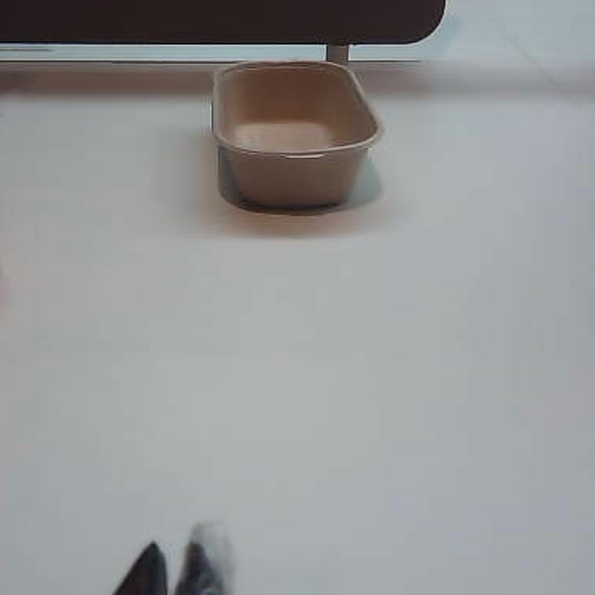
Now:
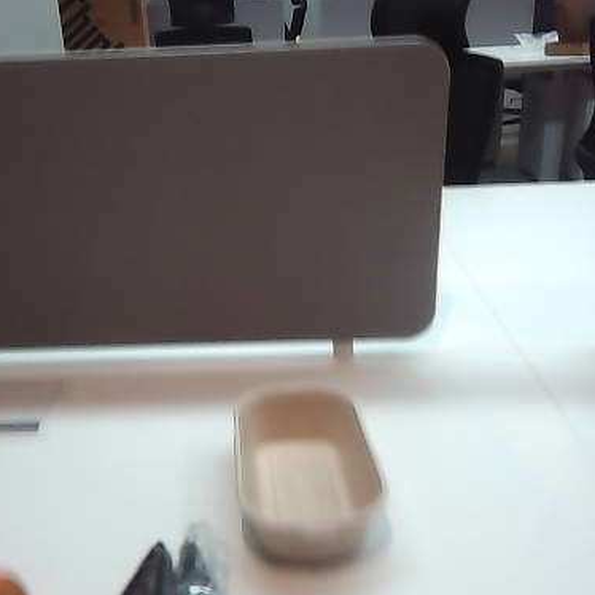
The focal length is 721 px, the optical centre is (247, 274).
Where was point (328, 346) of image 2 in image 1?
[321, 50]
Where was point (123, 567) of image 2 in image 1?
[85, 207]
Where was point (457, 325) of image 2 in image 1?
[465, 42]
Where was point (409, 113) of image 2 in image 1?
out of view
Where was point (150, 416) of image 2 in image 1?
[120, 101]
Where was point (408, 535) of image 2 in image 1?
[399, 190]
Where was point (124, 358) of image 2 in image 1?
[94, 59]
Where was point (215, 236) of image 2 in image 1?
out of view
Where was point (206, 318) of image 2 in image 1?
[185, 5]
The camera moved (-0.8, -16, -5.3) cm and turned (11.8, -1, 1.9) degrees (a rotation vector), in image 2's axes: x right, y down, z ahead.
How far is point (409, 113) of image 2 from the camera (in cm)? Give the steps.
Same point in image 1: out of view, so can't triangulate
Depth ~ 70.4 cm
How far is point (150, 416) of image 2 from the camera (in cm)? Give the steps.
Same point in image 1: (120, 101)
Lens distortion: small
With the camera's turn undone = (120, 101) rotated by (-11.8, 1, -1.9) degrees = (133, 257)
Disparity in y = 257 - 416 = -159 px
Pixels from centre = 257 - 274 = -17 px
Depth = (focal length * move down - pixels from centre * move ahead) / disparity = (721 * (-16) - (-17) * (-5.3)) / (-159) = (-11536 - 90.1) / (-159) = -11626.1 / (-159) = 73.1 cm
